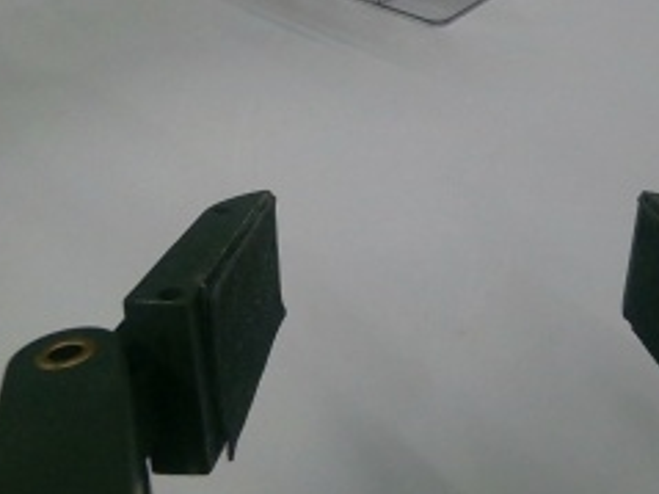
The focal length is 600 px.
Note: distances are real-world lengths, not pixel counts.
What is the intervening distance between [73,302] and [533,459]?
149 mm

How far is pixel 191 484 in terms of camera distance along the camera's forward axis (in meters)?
0.156

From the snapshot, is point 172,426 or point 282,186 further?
point 282,186

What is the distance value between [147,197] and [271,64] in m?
0.099

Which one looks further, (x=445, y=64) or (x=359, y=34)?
(x=359, y=34)

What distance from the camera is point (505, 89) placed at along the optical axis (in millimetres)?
252

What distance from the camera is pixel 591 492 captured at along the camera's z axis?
0.136m

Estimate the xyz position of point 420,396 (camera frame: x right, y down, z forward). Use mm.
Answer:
(25, 40, 161)

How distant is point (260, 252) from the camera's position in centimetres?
9.7

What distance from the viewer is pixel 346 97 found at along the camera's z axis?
0.869 feet

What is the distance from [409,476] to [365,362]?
0.035 metres

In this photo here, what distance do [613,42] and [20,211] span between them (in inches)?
10.42

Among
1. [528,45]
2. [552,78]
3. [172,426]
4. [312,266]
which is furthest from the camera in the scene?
[528,45]

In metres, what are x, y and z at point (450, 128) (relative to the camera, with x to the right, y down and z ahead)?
(0.050, -0.048, 0.239)

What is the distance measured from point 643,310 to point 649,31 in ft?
0.764

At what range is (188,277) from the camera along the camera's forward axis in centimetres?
7.8

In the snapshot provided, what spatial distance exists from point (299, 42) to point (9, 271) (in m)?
0.169

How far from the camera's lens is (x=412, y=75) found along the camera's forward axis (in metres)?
0.269

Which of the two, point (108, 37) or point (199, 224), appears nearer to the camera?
point (199, 224)

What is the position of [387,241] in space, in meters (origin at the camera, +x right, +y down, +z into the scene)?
(0.020, -0.002, 0.202)

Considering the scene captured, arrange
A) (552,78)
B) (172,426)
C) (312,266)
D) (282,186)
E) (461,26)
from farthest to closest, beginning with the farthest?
(461,26)
(552,78)
(282,186)
(312,266)
(172,426)

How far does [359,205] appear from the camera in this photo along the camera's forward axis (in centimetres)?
21.6

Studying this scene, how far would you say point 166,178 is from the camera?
243 mm
